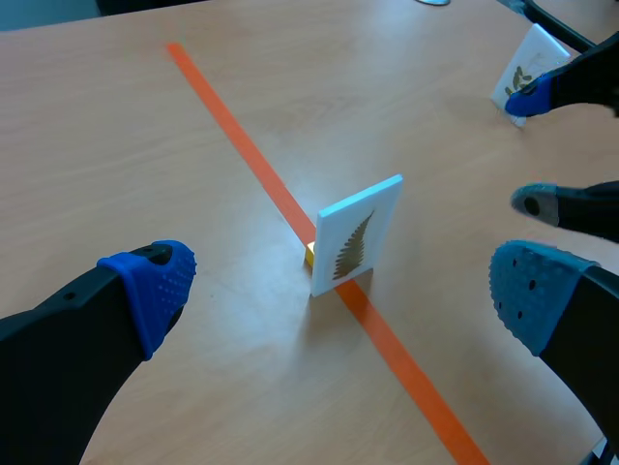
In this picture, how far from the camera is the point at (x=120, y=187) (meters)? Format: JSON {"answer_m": 0.336}
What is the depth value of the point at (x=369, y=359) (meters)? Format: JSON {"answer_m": 0.280}
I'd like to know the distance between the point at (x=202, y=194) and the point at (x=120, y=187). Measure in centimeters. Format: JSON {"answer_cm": 7.2}
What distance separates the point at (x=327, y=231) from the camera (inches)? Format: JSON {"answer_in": 9.3}
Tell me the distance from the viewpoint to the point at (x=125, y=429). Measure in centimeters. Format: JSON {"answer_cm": 23.9}
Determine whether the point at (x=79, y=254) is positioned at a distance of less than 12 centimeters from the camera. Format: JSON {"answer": false}
